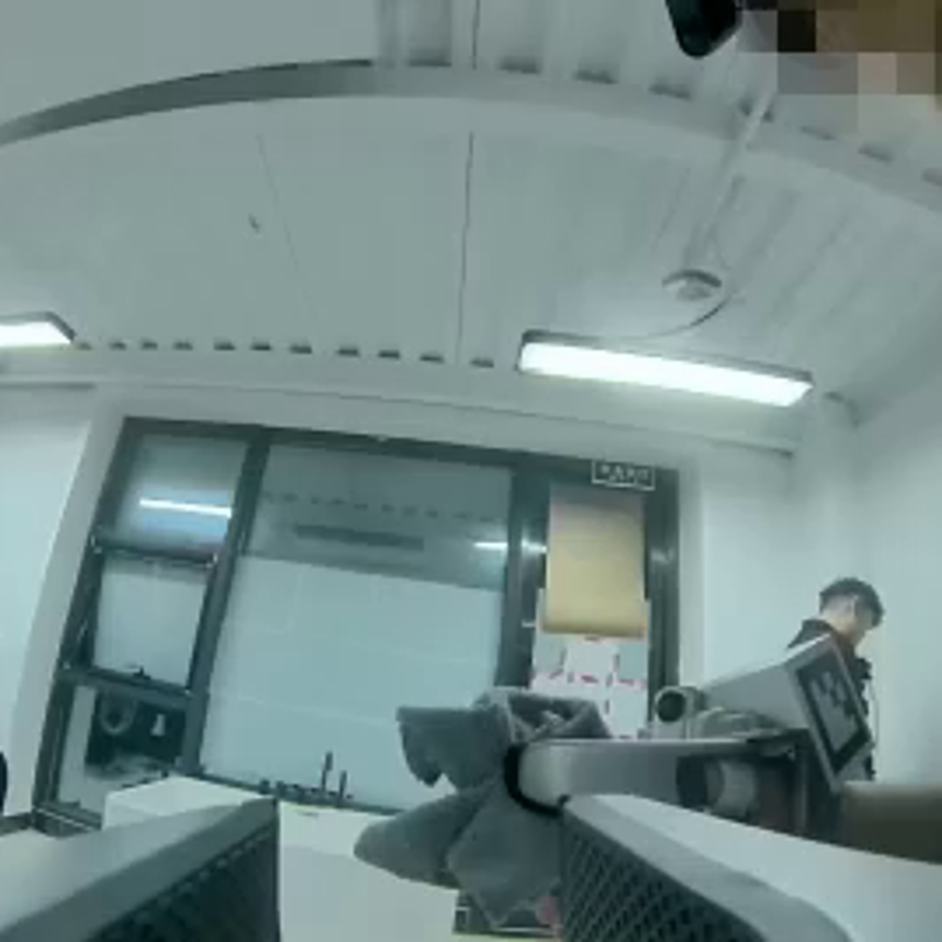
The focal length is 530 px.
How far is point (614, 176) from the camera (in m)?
1.596
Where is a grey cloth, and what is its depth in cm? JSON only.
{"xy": [481, 842], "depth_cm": 17.1}
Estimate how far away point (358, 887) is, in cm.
182.1
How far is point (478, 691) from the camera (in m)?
2.844
